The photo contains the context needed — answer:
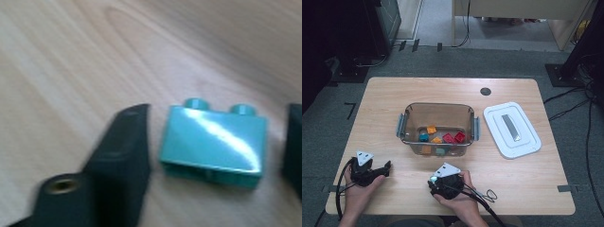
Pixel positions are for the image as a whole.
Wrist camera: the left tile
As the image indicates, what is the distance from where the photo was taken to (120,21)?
0.477 ft

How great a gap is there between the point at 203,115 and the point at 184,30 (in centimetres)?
5.7

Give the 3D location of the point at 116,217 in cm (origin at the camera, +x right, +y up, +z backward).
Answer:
(-0.7, -2.2, -7.1)

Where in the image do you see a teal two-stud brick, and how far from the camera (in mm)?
(214, 147), 96 mm

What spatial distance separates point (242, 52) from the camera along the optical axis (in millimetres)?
127

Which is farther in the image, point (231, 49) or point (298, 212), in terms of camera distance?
point (231, 49)

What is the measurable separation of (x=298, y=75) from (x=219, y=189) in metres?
0.054

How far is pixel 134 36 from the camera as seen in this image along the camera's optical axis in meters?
0.140

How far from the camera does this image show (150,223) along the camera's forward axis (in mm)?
104

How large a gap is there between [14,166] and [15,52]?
0.053 m

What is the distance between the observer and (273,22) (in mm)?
131

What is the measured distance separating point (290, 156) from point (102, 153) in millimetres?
49

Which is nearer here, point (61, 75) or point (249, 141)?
point (249, 141)

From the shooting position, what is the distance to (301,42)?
0.125 m

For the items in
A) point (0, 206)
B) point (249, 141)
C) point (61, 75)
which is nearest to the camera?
point (249, 141)

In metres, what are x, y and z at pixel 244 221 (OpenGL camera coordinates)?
(0.030, -0.034, -0.099)

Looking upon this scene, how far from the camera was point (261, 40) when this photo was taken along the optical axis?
0.128 meters

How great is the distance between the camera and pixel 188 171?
10.2 cm
